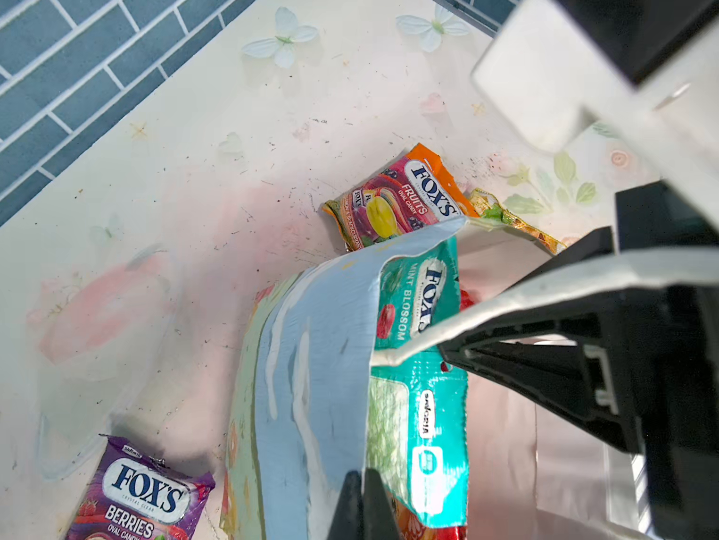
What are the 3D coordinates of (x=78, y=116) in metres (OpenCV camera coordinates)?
(-0.379, -0.193, 0.448)

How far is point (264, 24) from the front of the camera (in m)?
0.517

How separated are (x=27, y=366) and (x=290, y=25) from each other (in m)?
0.557

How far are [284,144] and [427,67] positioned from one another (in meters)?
0.240

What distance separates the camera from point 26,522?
0.318 m

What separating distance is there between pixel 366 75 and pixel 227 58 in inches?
8.27

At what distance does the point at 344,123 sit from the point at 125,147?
305 millimetres

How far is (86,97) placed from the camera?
1.459ft

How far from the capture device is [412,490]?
134 millimetres

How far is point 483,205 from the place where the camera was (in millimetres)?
392

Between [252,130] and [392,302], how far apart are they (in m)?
0.409

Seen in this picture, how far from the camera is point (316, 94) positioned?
477 mm

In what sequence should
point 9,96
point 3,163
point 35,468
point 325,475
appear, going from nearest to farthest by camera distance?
point 325,475
point 35,468
point 9,96
point 3,163

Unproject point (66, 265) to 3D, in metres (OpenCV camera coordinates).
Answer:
(-0.370, -0.005, 0.404)

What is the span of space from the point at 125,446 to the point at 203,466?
8.5 cm

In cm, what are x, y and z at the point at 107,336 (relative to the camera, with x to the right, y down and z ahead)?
(-30.1, 7.6, 37.6)

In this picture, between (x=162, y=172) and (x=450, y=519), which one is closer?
(x=450, y=519)

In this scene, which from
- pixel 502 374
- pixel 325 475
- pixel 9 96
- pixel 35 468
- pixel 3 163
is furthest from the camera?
pixel 3 163

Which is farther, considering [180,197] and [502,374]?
[180,197]

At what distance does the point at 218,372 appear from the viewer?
0.362 metres

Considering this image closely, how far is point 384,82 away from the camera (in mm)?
483

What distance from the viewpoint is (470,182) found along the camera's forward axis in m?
0.432

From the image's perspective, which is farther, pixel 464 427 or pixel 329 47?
pixel 329 47
